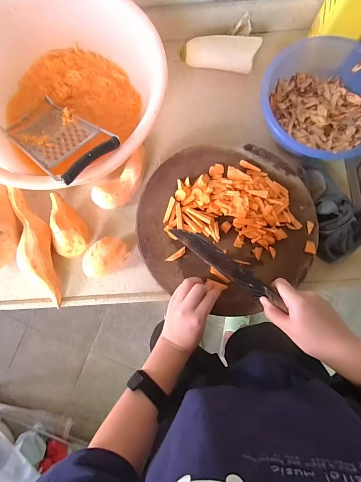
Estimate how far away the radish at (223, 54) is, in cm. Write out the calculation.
Opposite edges: (183, 50), (255, 54)
Physical span ≈ 13.9 cm
Apparent span = √((255 - 183)² + (54 - 50)²) = 72 px
Focal length ≈ 300 px
Distance = focal length · physical span / apparent span = 300 · 13.9 / 72 = 57.9 cm
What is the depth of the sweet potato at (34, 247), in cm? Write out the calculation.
Opposite edges: (8, 187), (59, 307)
Physical span ≈ 22.6 cm
Apparent span = √((59 - 8)² + (307 - 187)²) = 130 px
Distance = focal length · physical span / apparent span = 300 · 22.6 / 130 = 52.2 cm
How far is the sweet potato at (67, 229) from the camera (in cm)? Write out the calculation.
Opposite edges: (57, 192), (69, 258)
Physical span ≈ 12.0 cm
Apparent span = √((69 - 57)² + (258 - 192)²) = 67 px
Distance = focal length · physical span / apparent span = 300 · 12.0 / 67 = 53.7 cm
